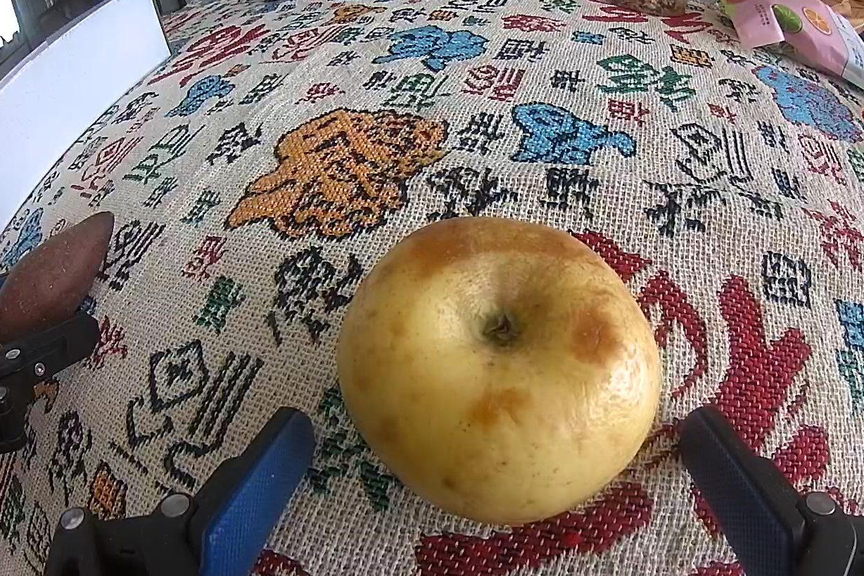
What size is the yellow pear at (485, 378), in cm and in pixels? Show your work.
True size ≈ 5.9 cm
Edges: (391, 469), (606, 264)
Size in the image = √((606 − 391)² + (469 − 264)²) = 297 px
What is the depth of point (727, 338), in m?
0.125
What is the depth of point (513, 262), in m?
0.083
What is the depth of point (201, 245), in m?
0.153
